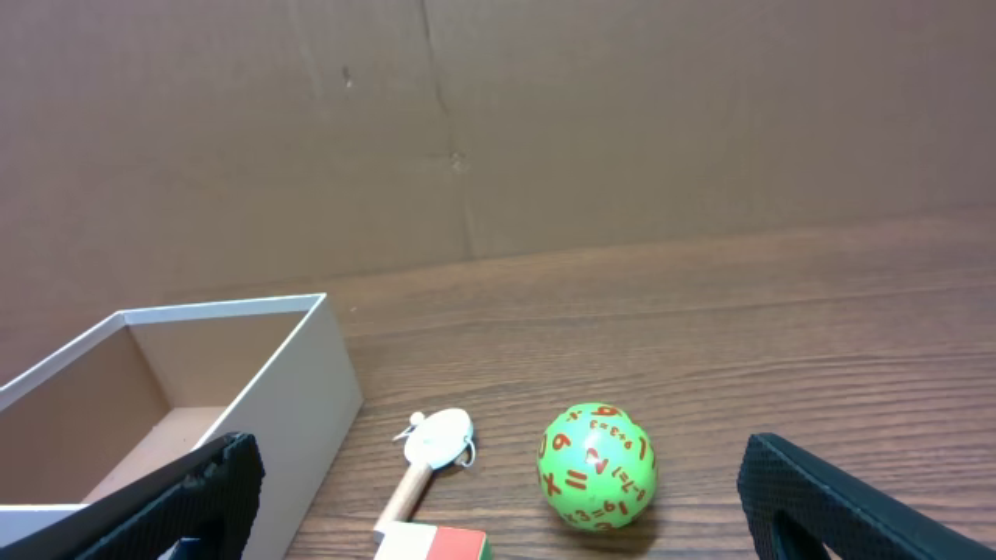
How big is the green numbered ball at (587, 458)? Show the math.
Physical size ≈ 6.1 cm
Endpoints: (552, 423), (640, 511)
Size in pixels = √((640 - 552)² + (511 - 423)²) = 124 px
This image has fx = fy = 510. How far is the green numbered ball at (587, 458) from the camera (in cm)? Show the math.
Distance = focal length · physical size / size in pixels = 510 · 6.1 / 124 = 25.1 cm
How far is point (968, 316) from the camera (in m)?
0.397
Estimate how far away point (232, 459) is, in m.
0.086
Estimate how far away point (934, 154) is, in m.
0.549
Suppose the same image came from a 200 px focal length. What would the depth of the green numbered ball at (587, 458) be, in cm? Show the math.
Distance = focal length · physical size / size in pixels = 200 · 6.1 / 124 = 9.8 cm
